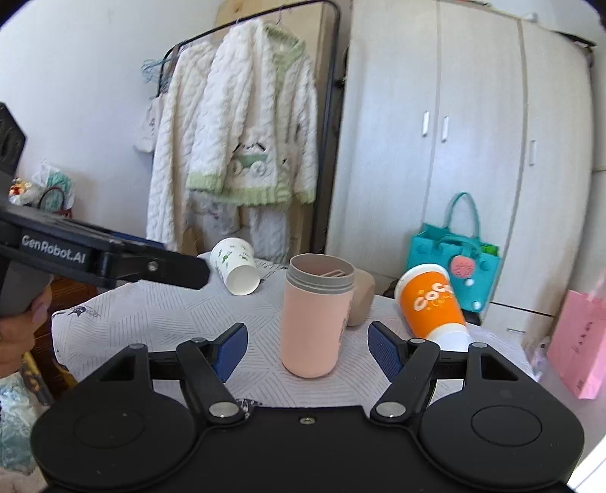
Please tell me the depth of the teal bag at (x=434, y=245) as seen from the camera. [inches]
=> 30.6 inches.
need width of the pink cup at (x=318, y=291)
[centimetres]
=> 5.8 centimetres.
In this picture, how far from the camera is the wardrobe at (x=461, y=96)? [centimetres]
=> 76.9 centimetres.
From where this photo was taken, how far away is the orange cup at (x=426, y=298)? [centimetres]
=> 33.4 centimetres.
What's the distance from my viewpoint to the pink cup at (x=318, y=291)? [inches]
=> 8.9 inches.
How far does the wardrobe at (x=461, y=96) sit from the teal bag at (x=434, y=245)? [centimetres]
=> 57.6 centimetres.
